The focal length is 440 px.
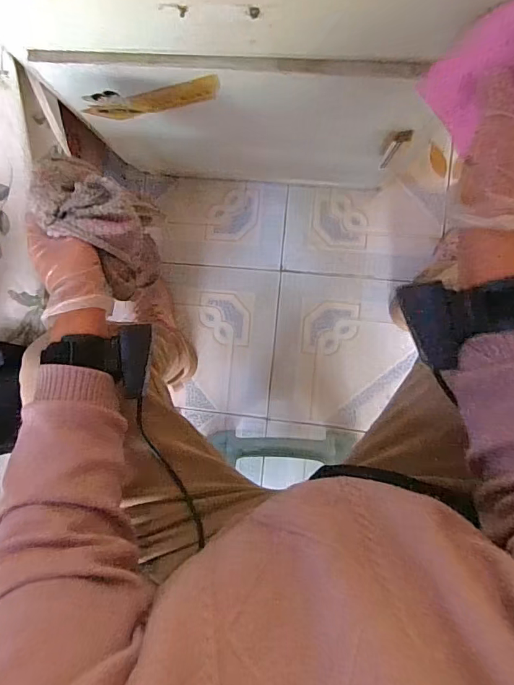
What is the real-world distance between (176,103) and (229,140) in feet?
1.268

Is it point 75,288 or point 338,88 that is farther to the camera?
point 338,88

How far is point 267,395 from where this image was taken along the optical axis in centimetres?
92.5

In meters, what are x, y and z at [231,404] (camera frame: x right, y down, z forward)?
(-0.060, 0.127, 0.929)

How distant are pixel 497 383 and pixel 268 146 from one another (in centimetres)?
70.1

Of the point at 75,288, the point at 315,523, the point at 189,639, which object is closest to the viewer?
the point at 189,639

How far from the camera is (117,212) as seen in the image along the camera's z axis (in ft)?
1.273

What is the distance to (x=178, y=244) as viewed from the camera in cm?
90.4

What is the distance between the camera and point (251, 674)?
0.723ft

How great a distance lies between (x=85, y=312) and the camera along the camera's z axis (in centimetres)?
38.2

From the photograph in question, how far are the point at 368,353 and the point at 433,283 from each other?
558mm

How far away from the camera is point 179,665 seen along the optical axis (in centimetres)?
21.0

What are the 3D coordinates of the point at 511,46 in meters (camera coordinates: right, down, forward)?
(0.177, -0.211, 0.315)

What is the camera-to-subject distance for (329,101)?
0.812m

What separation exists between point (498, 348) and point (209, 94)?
1.275 feet

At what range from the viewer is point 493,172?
0.313 metres

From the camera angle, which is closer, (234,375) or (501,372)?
(501,372)

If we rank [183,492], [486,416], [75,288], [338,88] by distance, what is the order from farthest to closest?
[338,88], [183,492], [75,288], [486,416]

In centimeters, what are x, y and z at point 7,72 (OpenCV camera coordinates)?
(-27.8, -30.1, 44.0)

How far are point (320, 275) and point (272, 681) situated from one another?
2.482 ft

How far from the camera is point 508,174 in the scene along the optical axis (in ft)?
1.019

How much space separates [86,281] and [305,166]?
0.635 meters

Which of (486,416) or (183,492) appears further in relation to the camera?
(183,492)
